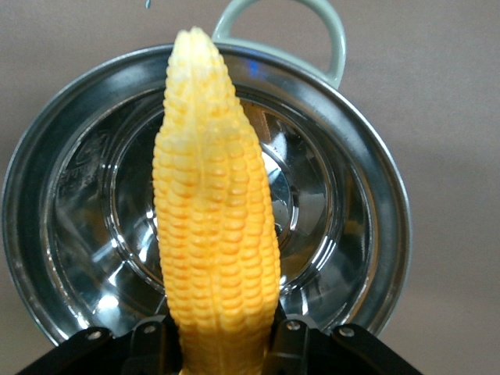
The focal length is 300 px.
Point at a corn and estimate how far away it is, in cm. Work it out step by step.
Location: (215, 234)
Opposite edges: (155, 208), (270, 196)
Size in pixels = √((270 - 155)² + (208 - 196)²) = 116 px
Physical size ≈ 4.2 cm
Depth = focal length · physical size / size in pixels = 300 · 4.2 / 116 = 10.9 cm
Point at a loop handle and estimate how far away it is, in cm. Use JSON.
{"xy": [286, 31], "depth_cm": 26.5}
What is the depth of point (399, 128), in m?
0.287
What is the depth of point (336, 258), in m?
0.214
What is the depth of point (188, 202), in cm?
10.3
